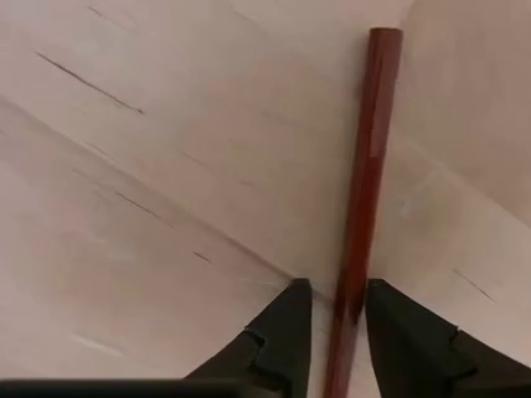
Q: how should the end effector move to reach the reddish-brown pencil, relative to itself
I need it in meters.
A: Right: 0.005 meters; up: 0.062 meters; back: 0.012 meters
